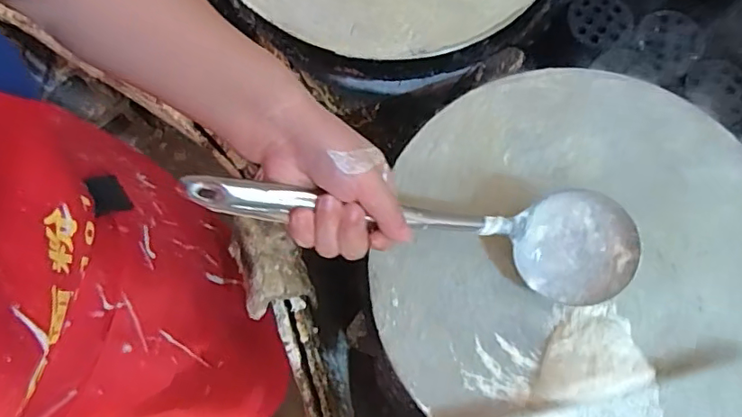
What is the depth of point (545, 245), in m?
0.36
